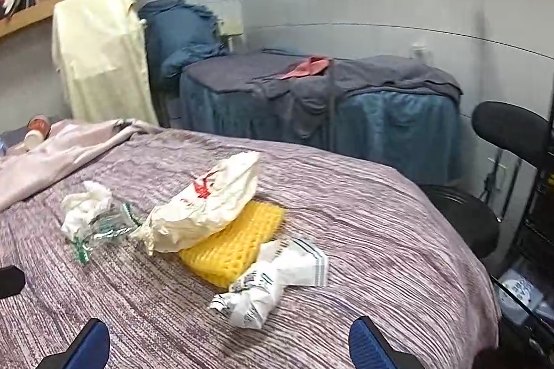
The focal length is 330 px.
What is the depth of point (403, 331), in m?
0.181
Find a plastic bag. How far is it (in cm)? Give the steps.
Location: (216, 198)
Edge pixels: (147, 247), (259, 168)
Apparent size = sqrt((259 - 147)**2 + (247 - 168)**2) = 137 px
Actual size ~ 12.8 cm
Depth = focal length * actual size / apparent size = 330 * 12.8 / 137 = 30.8 cm
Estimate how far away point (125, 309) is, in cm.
29.7
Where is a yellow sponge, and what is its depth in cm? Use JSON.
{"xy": [218, 258], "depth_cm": 24.2}
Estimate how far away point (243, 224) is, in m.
0.268
